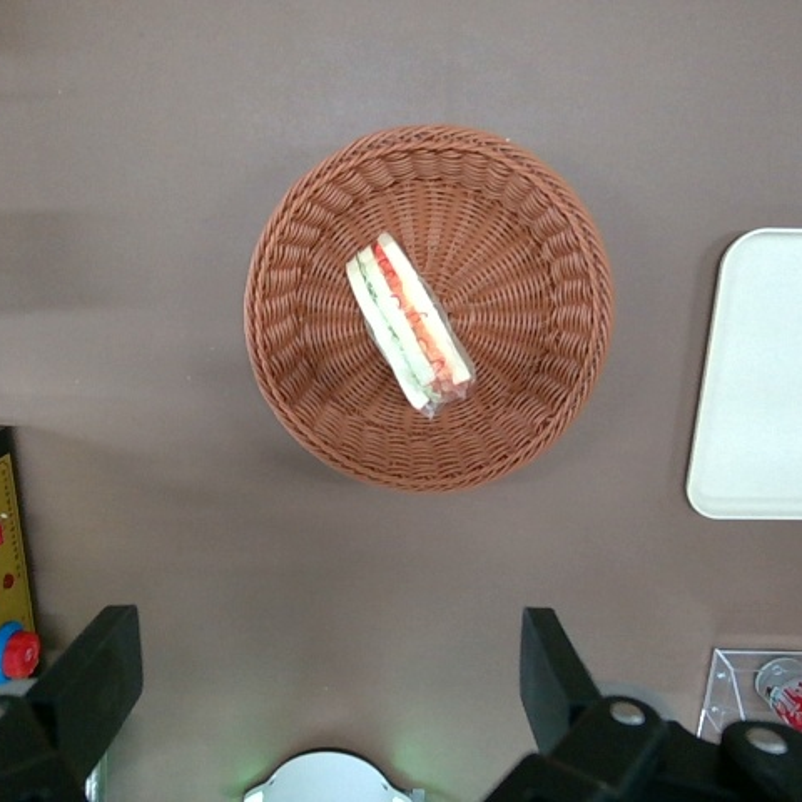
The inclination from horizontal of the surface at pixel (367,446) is 55 degrees.
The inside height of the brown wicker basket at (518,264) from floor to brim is 0.044 m.
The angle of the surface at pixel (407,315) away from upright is 45 degrees.
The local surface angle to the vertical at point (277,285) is 30 degrees.
